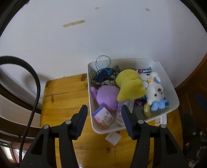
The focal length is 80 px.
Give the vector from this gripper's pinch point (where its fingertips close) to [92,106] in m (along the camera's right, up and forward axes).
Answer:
(-0.030, -0.022, 0.084)

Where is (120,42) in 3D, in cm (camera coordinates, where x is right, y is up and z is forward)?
(6.1, 14.9, 23.9)

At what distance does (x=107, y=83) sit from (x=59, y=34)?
22.6 centimetres

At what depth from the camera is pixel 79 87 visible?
31.6cm

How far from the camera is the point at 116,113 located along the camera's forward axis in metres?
0.24

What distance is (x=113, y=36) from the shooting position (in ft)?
0.71

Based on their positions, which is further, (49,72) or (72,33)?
(49,72)

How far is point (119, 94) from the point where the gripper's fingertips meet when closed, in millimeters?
86

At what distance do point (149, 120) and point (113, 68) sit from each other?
8.71 inches

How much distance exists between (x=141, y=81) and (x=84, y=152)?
29.6 cm

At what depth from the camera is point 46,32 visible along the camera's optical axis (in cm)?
15.7

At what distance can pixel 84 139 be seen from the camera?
22.9 cm

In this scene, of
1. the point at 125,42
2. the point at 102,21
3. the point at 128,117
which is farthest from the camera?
the point at 125,42

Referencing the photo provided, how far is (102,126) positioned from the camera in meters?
0.21

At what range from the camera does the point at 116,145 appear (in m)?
0.21

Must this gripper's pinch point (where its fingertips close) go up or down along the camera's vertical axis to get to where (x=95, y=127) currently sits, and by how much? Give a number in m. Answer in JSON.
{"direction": "down", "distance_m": 0.071}

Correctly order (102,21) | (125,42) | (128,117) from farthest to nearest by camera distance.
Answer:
1. (125,42)
2. (102,21)
3. (128,117)

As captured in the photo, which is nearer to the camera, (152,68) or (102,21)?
(102,21)

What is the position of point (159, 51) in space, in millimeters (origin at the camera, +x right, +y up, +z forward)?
(265, 162, 284)

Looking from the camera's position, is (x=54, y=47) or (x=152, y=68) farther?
(x=152, y=68)

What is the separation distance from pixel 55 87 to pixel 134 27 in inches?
15.55

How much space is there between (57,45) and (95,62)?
151 mm

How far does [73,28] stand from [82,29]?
0.092 ft

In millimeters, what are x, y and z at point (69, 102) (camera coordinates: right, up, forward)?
(-131, -63, 288)

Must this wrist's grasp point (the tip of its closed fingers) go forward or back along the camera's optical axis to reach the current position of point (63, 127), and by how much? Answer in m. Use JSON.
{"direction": "back", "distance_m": 0.067}

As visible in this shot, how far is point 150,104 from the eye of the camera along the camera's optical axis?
218mm

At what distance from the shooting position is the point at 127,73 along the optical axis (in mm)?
230
